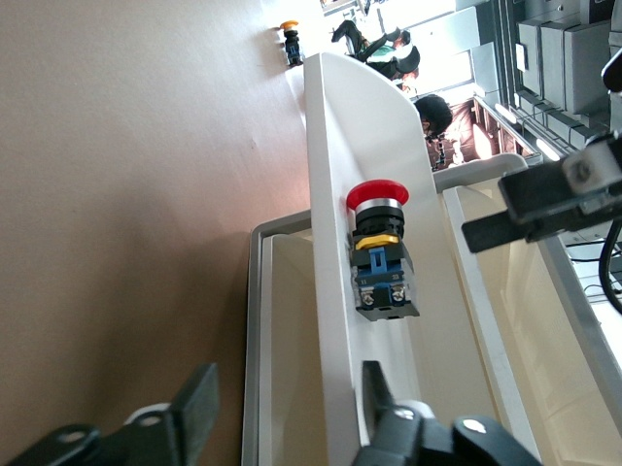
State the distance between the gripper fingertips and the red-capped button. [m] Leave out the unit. 0.115
